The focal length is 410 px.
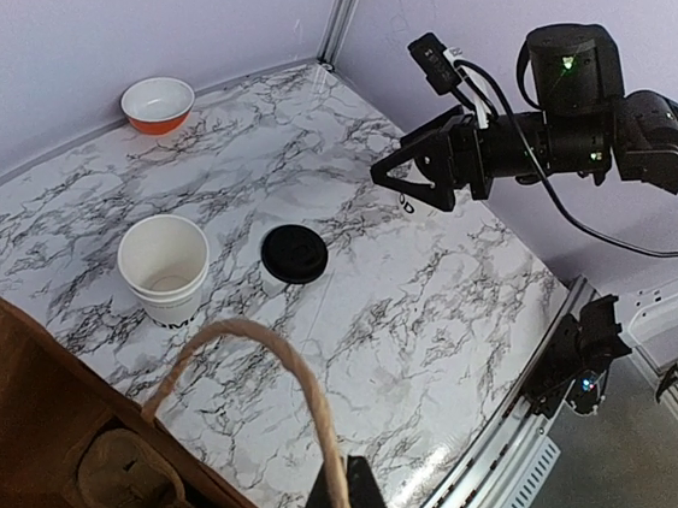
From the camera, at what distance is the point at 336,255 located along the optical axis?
561 mm

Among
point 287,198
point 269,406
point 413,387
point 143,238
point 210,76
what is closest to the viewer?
point 143,238

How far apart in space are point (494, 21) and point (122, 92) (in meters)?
0.636

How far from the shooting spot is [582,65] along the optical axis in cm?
23.8

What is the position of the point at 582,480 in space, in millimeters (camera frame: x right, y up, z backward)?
(361, -335, -464)

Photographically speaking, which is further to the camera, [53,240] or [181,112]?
[181,112]

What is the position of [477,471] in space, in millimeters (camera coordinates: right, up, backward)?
(175, -274, -444)

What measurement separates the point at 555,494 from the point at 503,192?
54.8 cm

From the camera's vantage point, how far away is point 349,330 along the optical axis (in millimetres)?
505

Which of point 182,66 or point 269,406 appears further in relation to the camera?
point 182,66

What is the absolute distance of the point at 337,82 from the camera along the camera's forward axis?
0.803m

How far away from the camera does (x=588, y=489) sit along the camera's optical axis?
458 millimetres

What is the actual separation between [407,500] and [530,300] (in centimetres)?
38.1

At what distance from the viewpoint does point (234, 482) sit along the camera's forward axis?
37.1 centimetres

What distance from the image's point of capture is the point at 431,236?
24.87 inches

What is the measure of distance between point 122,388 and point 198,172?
0.328 m

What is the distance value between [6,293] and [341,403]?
1.461 feet

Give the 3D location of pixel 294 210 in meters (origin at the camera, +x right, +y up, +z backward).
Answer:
(-0.065, 0.064, -0.586)

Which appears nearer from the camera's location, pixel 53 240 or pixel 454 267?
pixel 53 240

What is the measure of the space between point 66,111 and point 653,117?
2.413 feet

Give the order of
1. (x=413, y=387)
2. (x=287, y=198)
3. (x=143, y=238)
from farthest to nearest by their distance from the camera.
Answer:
1. (x=287, y=198)
2. (x=413, y=387)
3. (x=143, y=238)

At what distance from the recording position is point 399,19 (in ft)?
2.341

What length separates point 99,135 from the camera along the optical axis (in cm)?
56.6
